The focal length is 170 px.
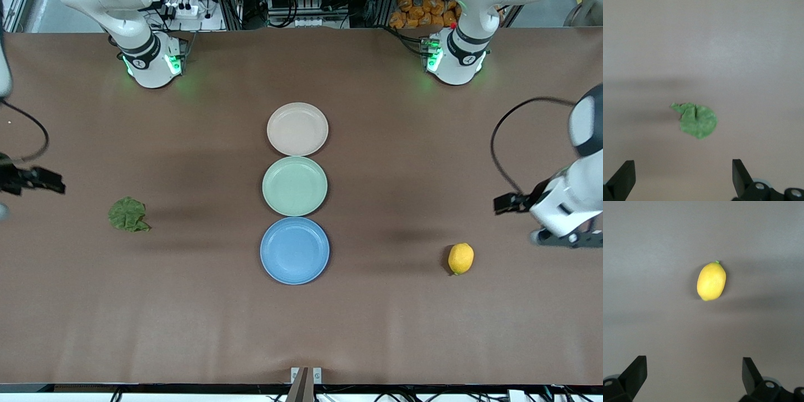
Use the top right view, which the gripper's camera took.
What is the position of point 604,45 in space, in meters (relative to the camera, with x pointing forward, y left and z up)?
(0.447, 0.279, 0.153)

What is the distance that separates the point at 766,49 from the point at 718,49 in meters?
0.131

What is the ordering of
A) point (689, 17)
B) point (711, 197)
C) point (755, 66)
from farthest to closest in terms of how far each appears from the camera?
point (711, 197) → point (755, 66) → point (689, 17)

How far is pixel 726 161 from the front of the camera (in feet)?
1.715

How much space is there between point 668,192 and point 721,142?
0.252 meters

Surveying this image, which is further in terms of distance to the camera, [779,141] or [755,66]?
[779,141]

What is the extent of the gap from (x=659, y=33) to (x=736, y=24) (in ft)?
0.678

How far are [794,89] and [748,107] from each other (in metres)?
0.140

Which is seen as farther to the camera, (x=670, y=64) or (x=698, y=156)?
(x=698, y=156)

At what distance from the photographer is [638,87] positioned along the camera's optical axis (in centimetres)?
47.1

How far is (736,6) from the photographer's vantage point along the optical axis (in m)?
0.435

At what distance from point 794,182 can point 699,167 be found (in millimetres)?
310

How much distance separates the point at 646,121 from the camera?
1.617ft

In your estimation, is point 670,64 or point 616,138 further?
point 616,138

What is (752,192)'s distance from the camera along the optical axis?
0.326 feet

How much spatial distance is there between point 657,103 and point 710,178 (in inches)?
11.65

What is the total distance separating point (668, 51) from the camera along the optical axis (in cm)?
45.4

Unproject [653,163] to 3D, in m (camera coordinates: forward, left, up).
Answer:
(0.521, 0.162, -0.202)

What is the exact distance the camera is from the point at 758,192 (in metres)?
0.099

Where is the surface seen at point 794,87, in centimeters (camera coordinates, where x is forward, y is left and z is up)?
(48.1, -25.8, 3.6)

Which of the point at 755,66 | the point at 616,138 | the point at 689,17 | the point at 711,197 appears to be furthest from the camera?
the point at 711,197

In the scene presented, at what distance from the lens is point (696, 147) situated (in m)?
0.512

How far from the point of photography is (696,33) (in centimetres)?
44.6
